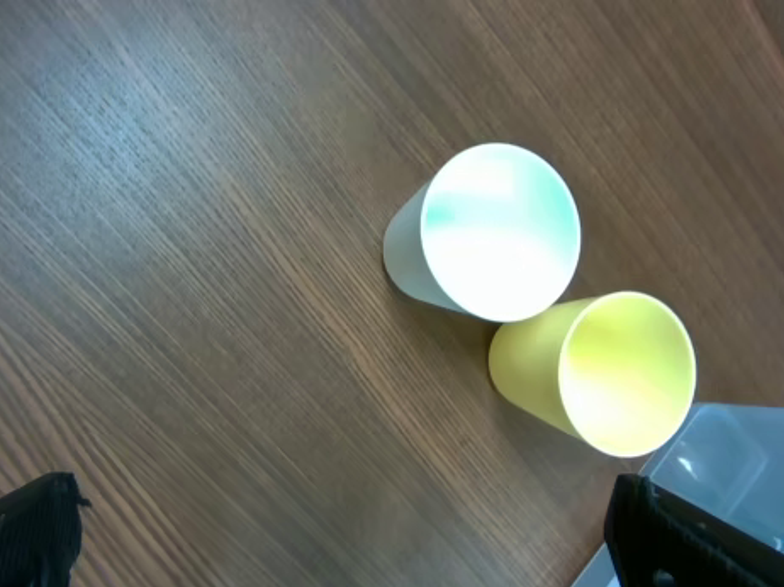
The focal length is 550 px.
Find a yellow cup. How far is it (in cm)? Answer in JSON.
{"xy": [593, 363], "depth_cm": 31.0}
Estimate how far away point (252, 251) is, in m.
0.29
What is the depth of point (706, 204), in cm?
37.0
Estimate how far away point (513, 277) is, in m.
0.26
